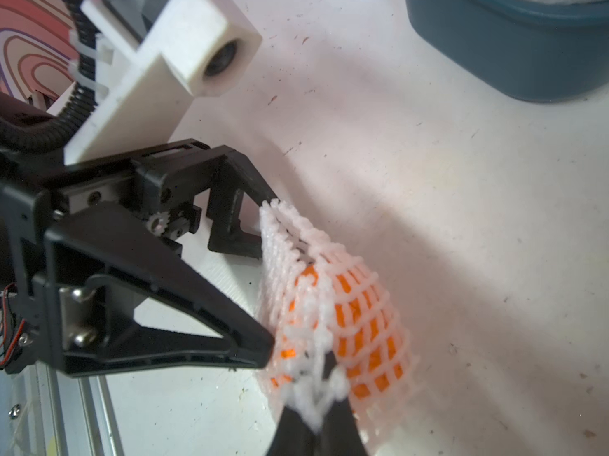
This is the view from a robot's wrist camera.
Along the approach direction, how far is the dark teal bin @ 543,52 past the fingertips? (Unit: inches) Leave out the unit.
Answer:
3.3
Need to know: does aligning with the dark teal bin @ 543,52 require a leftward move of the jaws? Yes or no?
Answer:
No
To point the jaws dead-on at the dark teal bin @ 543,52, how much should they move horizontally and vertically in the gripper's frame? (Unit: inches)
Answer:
4.1 right; 3.6 up
